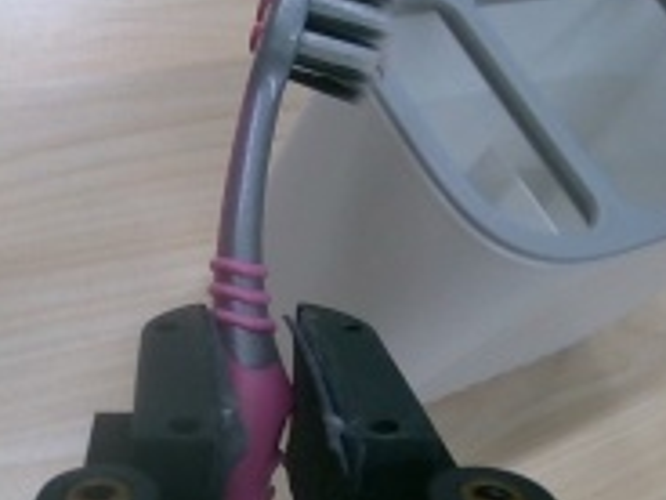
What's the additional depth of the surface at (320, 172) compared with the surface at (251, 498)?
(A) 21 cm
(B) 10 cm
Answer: (B) 10 cm
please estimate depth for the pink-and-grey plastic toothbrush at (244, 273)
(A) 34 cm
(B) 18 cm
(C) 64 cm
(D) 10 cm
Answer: (D) 10 cm
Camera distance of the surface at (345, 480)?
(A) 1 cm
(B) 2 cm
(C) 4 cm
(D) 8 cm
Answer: (D) 8 cm
